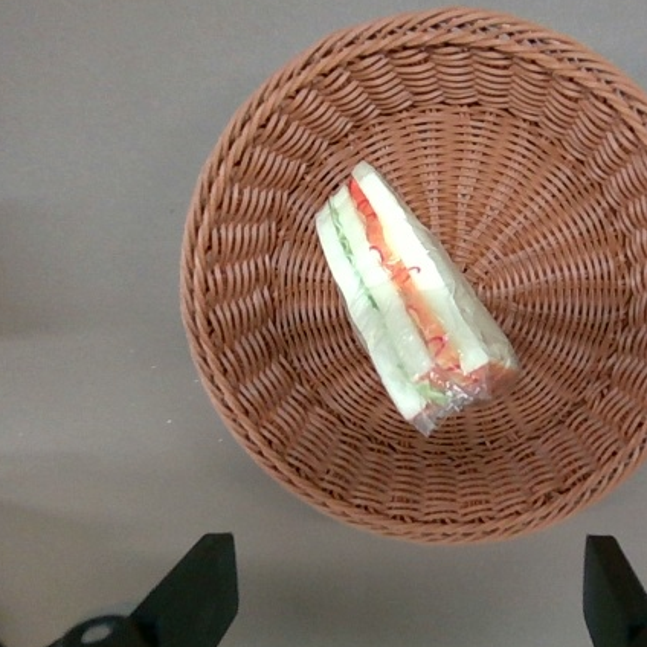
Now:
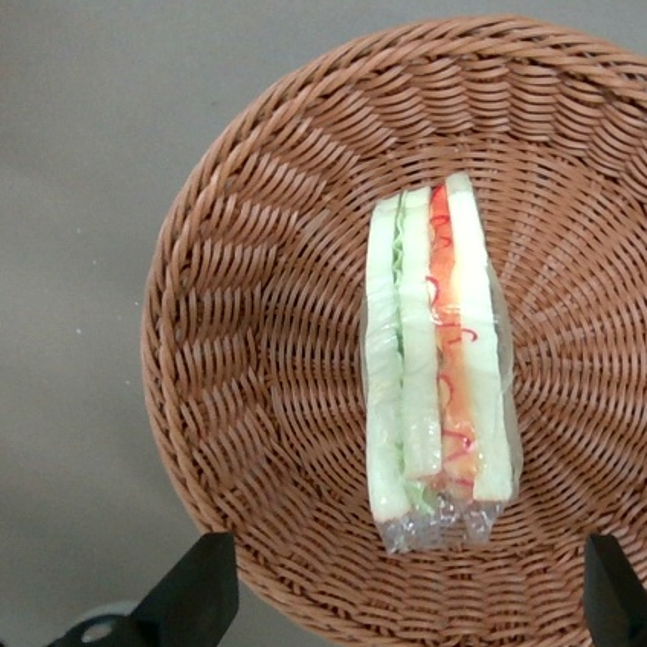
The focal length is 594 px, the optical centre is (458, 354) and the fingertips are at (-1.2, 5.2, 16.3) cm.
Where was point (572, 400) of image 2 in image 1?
[537, 312]
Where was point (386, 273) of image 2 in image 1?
[343, 260]
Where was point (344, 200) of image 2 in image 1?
[294, 228]
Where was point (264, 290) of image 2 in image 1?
[275, 322]
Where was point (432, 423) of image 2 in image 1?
[409, 337]
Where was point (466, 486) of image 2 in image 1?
[457, 369]
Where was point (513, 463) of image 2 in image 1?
[484, 340]
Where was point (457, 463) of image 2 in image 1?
[442, 356]
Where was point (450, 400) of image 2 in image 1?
[420, 319]
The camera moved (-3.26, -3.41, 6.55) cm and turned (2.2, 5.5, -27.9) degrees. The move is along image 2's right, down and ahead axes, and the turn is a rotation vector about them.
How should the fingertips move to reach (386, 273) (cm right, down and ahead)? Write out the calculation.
In image 1: (343, 260)
Lens distortion: small
Corrected for the turn = (343, 260) rotated by (-2.2, -5.5, 27.9) degrees = (339, 224)
Shift in y = 224 − 273 = -49 px
Pixels from centre = 224 − 354 = -130 px
Depth = (focal length × move down − pixels from centre × move ahead) / shift = (594 × (-3.41) − (-130) × 6.55) / (-49) = (-2025.54 − (-851.5)) / (-49) = -1174.04 / (-49) = 24.0 cm
Right of the camera = (x − centre x) × depth / focal length = (386 − 458) × 24.0 / 594 = -2.9 cm
Down from the camera = (y − centre y) × depth / focal length = (273 − 354) × 24.0 / 594 = -3.3 cm
From the fingertips = (right, down, depth) − fingertips = (-2.9, -3.3, 24.0) − (-1.2, 5.2, 16.3) = (-1.7, -8.5, 7.7) cm
Between the fingers? no
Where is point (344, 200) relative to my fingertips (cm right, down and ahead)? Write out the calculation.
In image 1: (294, 228)
Lens distortion: small
Corrected for the turn = (294, 228) rotated by (-2.2, -5.5, 27.9) degrees = (310, 171)
Shift in x = 310 − 344 = -34 px
Pixels from centre = 310 − 458 = -148 px
Depth = (focal length × move right − pixels from centre × move ahead) / shift = (594 × (-3.26) − (-148) × 6.55) / (-34) = (-1936.44 − (-969.4)) / (-34) = -967.04 / (-34) = 28.4 cm
Right of the camera = (x − centre x) × depth / focal length = (344 − 458) × 28.4 / 594 = -5.5 cm
Down from the camera = (y − centre y) × depth / focal length = (200 − 354) × 28.4 / 594 = -7.4 cm
From the fingertips = (right, down, depth) − fingertips = (-5.5, -7.4, 28.4) − (-1.2, 5.2, 16.3) = (-4.3, -12.6, 12.1) cm
Between the fingers? no
